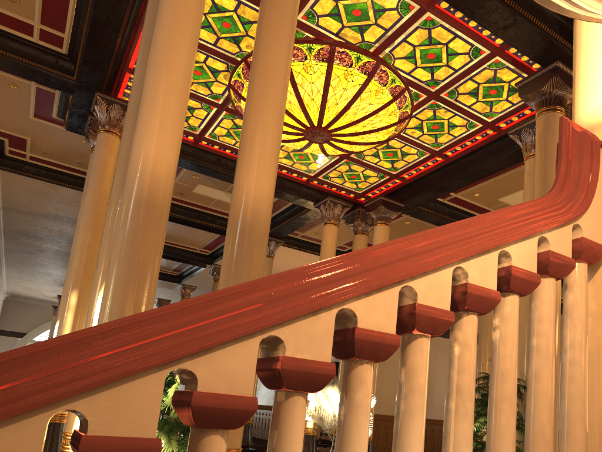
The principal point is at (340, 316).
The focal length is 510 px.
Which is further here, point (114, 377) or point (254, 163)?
point (254, 163)

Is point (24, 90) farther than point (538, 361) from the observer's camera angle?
Yes

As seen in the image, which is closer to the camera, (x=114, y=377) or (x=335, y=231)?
(x=114, y=377)

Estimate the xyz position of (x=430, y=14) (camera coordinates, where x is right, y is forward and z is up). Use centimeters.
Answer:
(105, 634, 375)

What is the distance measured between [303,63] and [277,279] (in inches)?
280

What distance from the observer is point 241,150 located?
4.29 metres

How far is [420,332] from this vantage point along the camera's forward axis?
0.97m

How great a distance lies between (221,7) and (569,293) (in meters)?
6.85

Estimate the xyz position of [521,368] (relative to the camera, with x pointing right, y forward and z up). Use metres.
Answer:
(2.58, 7.27, -0.72)

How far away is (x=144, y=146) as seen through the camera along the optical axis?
12.3ft

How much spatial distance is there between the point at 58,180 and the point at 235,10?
7503 millimetres

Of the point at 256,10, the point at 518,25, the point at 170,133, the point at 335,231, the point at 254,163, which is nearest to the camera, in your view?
the point at 170,133

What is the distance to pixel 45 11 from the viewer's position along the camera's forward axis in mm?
6876

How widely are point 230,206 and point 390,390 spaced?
1195cm

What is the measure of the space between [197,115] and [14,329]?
2701 cm

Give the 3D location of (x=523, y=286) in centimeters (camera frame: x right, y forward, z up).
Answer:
(40, 114, 7)

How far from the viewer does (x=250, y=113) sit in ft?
14.2

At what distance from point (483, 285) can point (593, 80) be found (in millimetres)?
869

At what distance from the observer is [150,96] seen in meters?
3.84

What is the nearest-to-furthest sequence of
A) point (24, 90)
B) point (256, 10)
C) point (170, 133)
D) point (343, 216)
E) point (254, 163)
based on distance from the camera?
point (170, 133)
point (254, 163)
point (256, 10)
point (24, 90)
point (343, 216)

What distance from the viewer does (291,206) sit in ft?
41.6

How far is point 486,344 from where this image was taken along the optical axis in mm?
12464

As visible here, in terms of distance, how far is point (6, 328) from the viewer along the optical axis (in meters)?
29.8
